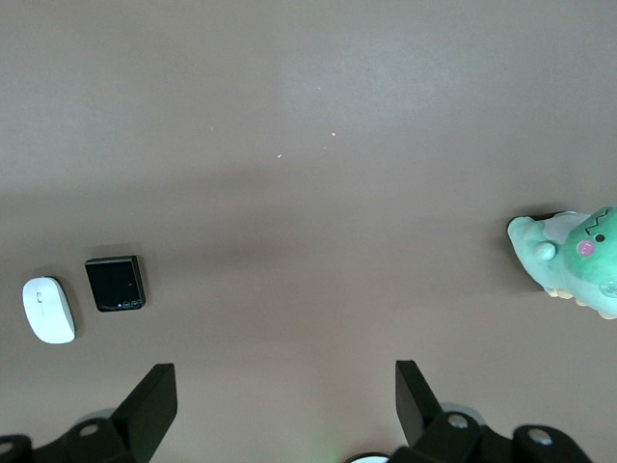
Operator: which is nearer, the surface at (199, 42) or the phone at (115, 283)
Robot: The surface at (199, 42).
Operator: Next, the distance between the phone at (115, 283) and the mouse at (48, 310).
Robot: About 10.9 cm.
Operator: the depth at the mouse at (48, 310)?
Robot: About 55.1 cm.
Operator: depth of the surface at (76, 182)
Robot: About 52.4 cm.
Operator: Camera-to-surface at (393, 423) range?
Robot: About 64.5 cm.
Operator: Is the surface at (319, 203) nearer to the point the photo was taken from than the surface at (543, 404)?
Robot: Yes.
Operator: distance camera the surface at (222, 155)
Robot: About 51.7 cm.
